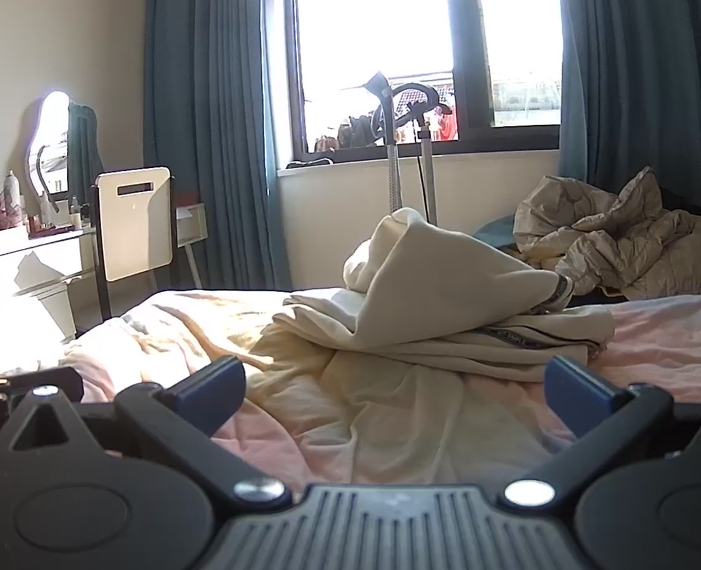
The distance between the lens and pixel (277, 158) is 188.0 cm.
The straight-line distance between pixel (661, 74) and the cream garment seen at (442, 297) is 147.9 cm.
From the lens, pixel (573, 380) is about 10.9 cm away.
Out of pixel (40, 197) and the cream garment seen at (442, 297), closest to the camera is the cream garment seen at (442, 297).
